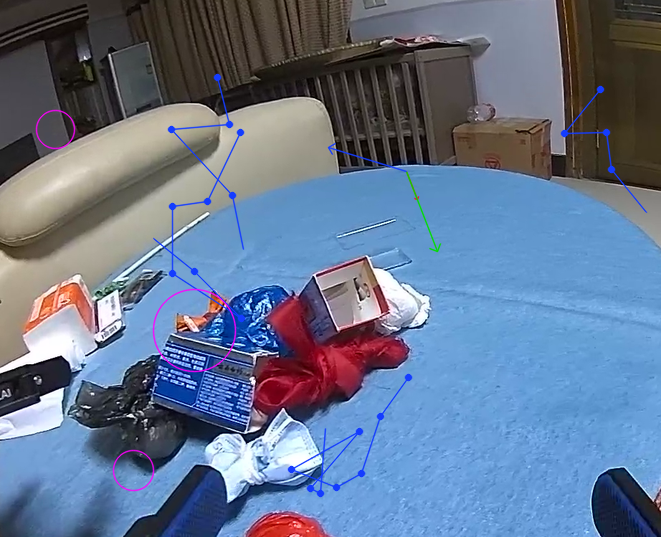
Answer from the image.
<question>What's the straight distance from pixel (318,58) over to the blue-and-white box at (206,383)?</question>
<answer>Approx. 2.383 m.</answer>
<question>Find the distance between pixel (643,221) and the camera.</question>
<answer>Approx. 1.753 m.</answer>
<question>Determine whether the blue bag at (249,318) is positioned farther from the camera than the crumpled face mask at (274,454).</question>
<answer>Yes.</answer>
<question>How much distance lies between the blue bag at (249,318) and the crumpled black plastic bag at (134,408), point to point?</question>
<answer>Approx. 0.112 m.</answer>
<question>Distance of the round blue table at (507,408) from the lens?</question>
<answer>Approx. 0.255 m.</answer>
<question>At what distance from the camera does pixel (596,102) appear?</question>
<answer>Approx. 2.119 m.</answer>
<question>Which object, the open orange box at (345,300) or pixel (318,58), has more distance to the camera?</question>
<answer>Pixel (318,58).</answer>
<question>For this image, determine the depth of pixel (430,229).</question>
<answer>Approx. 0.530 m.</answer>
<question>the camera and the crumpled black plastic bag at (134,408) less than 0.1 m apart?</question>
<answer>No.</answer>
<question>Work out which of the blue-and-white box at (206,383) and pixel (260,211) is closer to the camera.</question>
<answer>The blue-and-white box at (206,383).</answer>
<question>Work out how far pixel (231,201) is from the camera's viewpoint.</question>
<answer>Approx. 0.989 m.</answer>
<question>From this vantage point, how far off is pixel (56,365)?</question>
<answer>Approx. 0.205 m.</answer>
